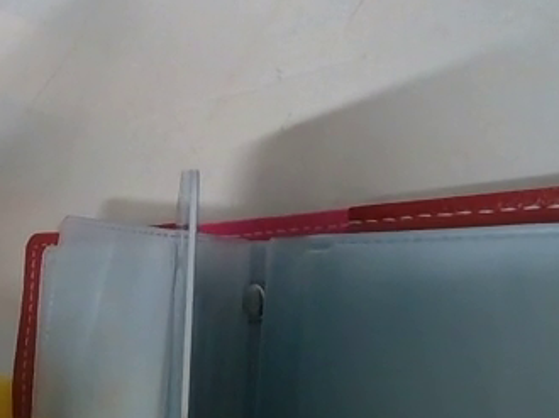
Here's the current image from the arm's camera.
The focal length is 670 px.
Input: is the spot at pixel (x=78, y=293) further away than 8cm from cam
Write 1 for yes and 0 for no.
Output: 1
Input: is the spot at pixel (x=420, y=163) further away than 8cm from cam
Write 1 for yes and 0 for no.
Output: 1
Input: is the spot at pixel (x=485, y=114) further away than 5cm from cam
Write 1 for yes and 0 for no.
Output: 1
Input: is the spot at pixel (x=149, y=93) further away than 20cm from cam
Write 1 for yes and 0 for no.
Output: 0
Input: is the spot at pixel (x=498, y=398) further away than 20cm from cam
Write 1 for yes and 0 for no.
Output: 0
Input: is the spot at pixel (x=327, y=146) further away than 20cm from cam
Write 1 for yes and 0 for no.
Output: 0
